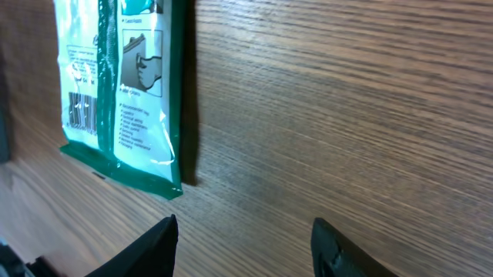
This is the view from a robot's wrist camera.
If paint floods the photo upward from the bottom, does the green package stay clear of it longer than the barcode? yes
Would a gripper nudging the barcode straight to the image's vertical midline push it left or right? right
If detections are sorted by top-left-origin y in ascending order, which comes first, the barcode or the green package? the green package
